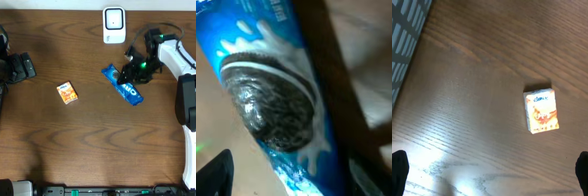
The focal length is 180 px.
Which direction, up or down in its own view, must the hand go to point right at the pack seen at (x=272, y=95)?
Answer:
Up.
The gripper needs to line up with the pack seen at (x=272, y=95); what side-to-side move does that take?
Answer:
0.4 cm to the left.
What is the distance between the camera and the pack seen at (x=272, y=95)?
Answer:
About 7.0 cm.
